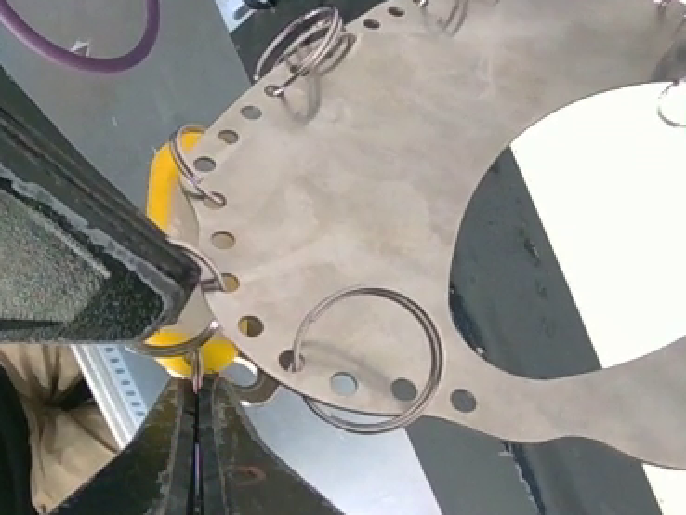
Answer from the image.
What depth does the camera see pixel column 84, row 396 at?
92.6 centimeters
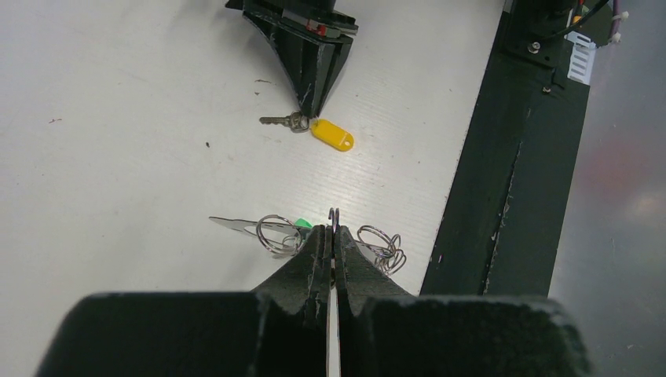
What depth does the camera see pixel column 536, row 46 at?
40.7 centimeters
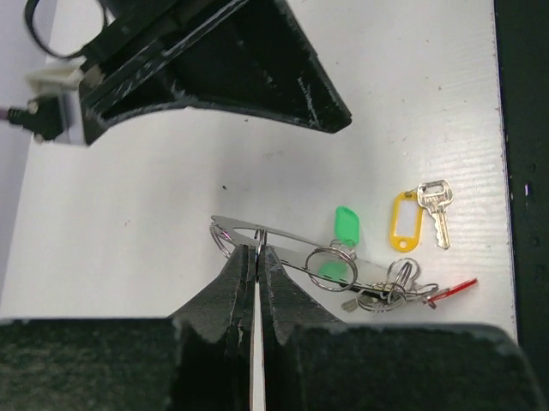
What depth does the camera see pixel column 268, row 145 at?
40.1 centimeters
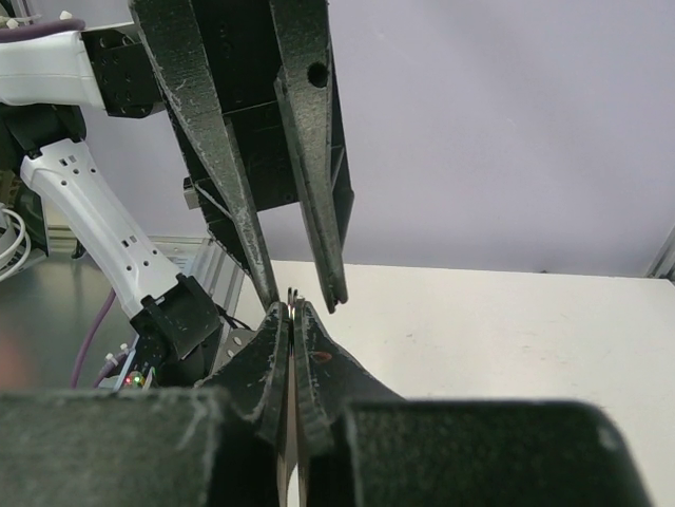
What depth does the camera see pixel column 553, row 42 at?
63.6 centimeters
